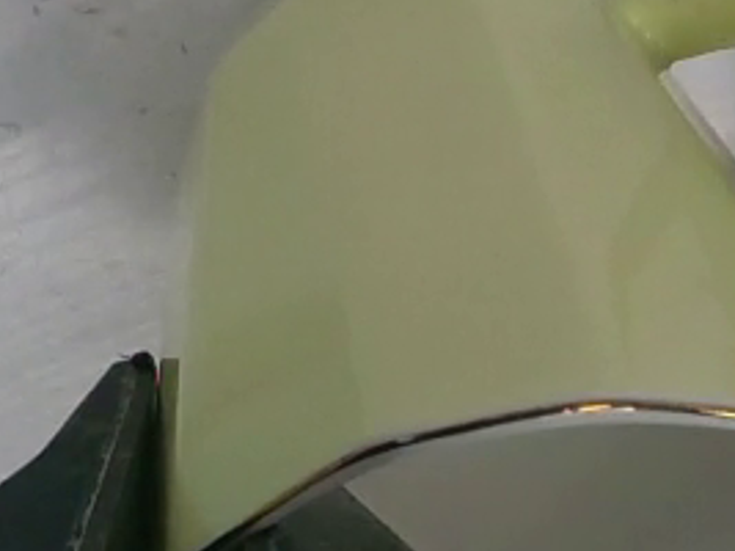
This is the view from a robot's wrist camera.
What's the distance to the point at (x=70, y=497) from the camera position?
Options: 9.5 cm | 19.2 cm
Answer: 9.5 cm
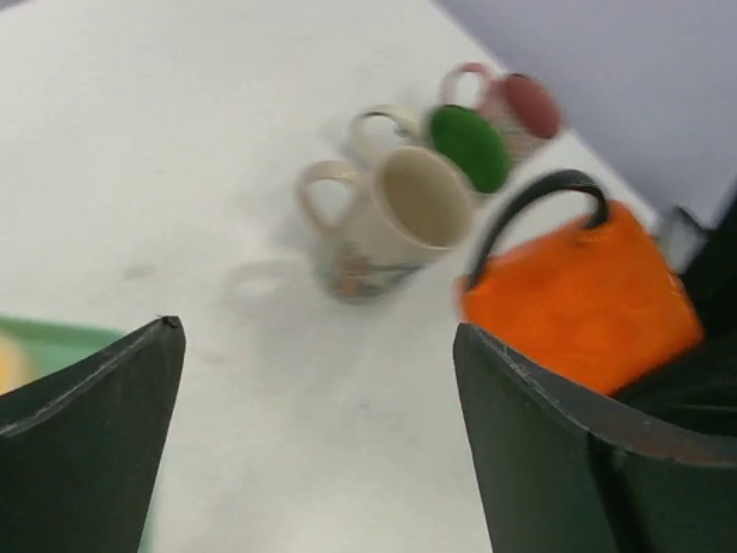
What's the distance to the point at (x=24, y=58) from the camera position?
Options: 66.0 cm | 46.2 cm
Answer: 46.2 cm
